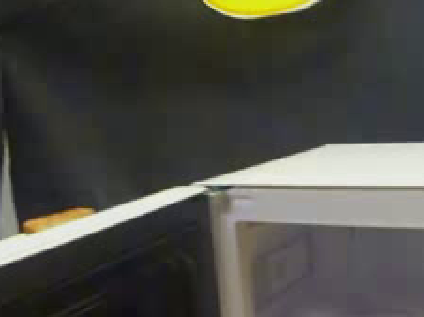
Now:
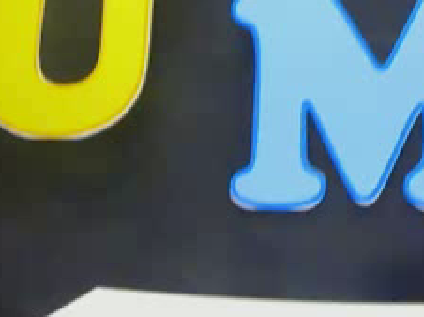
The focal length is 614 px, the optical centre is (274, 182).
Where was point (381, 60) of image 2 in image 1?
out of view
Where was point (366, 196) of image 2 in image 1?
out of view
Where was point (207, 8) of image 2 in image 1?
out of view
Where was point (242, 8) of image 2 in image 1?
out of view
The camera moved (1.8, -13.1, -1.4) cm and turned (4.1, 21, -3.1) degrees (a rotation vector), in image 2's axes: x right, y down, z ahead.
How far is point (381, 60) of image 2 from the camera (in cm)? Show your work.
Same point in image 1: out of view, so can't triangulate
Estimated depth: about 66.8 cm
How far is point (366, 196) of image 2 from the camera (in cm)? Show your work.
Same point in image 1: out of view, so can't triangulate
Estimated depth: about 67.3 cm
